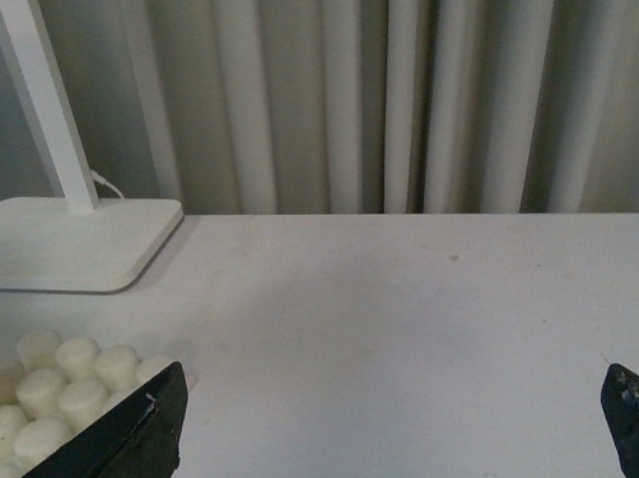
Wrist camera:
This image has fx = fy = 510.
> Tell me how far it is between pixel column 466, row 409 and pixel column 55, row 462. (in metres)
0.281 m.
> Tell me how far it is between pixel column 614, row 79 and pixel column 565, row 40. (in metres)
0.061 m.
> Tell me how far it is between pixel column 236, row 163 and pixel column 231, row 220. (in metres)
0.068 m.
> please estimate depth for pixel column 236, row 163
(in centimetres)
58.6 cm.
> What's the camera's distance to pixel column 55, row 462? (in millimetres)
71 mm.
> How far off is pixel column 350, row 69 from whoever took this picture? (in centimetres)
50.6 cm.
